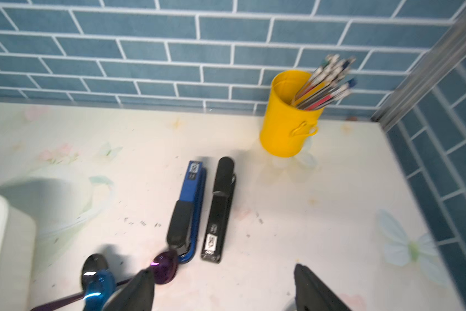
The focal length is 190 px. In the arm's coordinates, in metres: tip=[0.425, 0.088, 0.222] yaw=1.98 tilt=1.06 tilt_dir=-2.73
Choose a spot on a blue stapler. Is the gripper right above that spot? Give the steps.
Blue stapler: pixel (189, 198)
Going straight down, the gripper lands at: (216, 291)
Offset right in the picture ≈ -0.042 m
Offset up in the picture ≈ 0.110 m
Picture right, in the arm's axes = (cos(yaw), sin(yaw)) = (cos(1.98), sin(1.98)) = (-0.398, 0.917)
Picture up, in the arm's axes = (-sin(yaw), cos(yaw)) = (-0.917, -0.398)
Move = offset right × picture right + offset up × picture up = -0.042 × (-0.398, 0.917) + 0.110 × (-0.917, -0.398) = (-0.084, -0.082) m
Target = tip + move = (0.425, 0.088) + (-0.084, -0.082) = (0.341, 0.006) m
Length of the move = √((-0.084)² + (-0.082)²) = 0.117 m
Lined up (within 0.02 m)? 0.117 ≥ 0.02, so no
